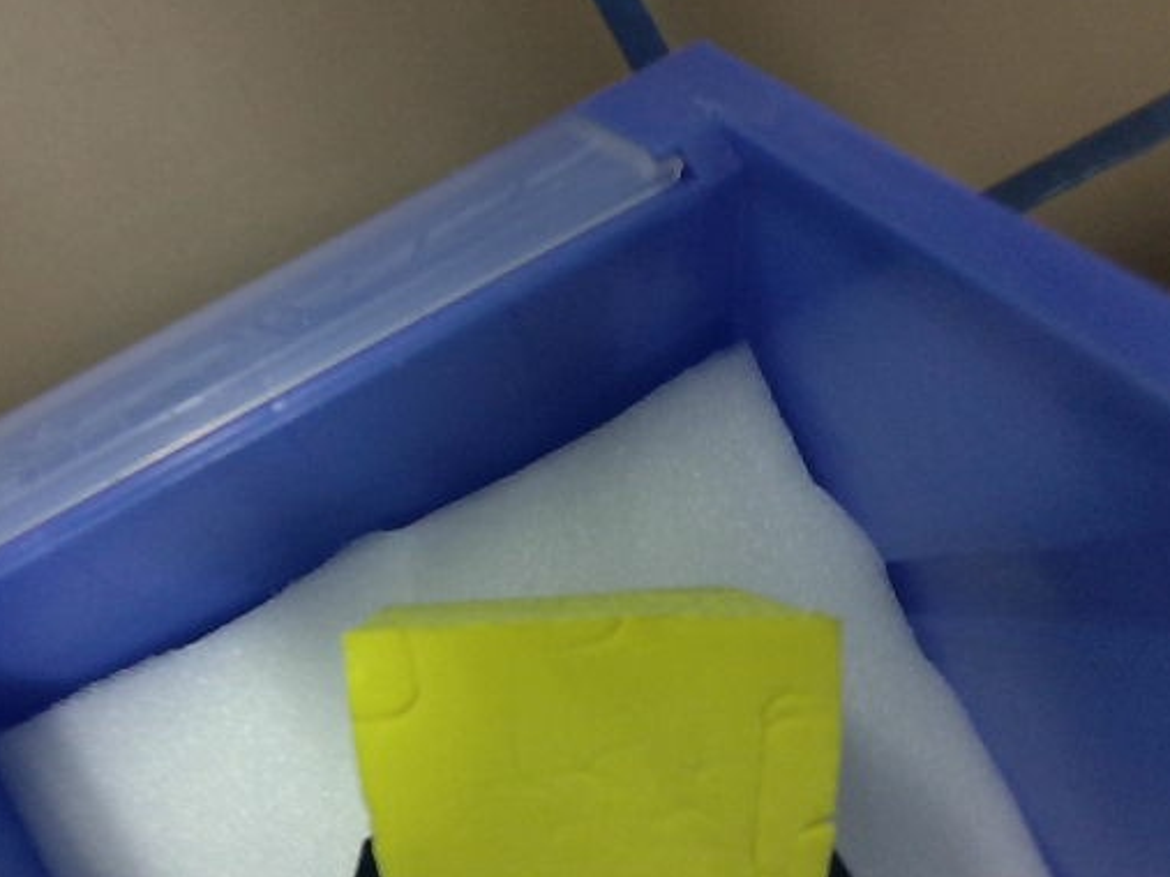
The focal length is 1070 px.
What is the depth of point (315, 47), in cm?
25.1
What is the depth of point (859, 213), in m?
0.15
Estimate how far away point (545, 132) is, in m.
0.20
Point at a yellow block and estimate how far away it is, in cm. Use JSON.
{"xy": [596, 813], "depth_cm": 12.7}
